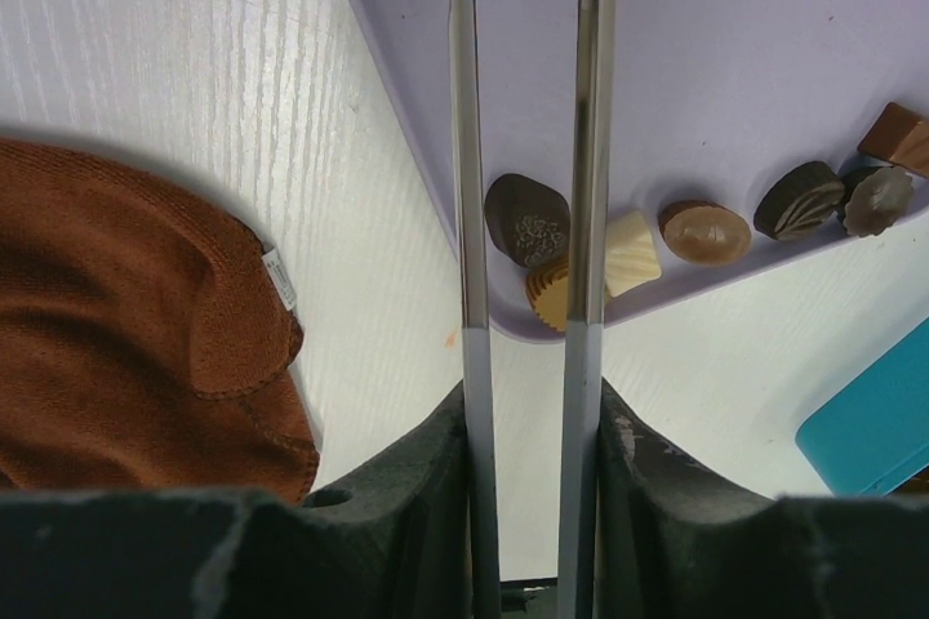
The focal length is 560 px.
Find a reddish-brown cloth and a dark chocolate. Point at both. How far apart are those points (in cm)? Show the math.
Reddish-brown cloth: at (143, 332), depth: about 20.1 cm
Dark chocolate: at (527, 216), depth: about 19.3 cm
Difference in the image plane: about 14.6 cm
Depth difference = 20.1 - 19.3 = 0.8 cm
Distance = sqrt(difference in the image plane^2 + depth difference^2) = sqrt(14.6^2 + 0.8^2) = 14.6 cm
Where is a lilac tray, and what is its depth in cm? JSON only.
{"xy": [755, 87], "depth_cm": 20.1}
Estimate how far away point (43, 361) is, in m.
0.183
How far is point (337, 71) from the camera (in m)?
0.169
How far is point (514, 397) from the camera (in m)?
0.271
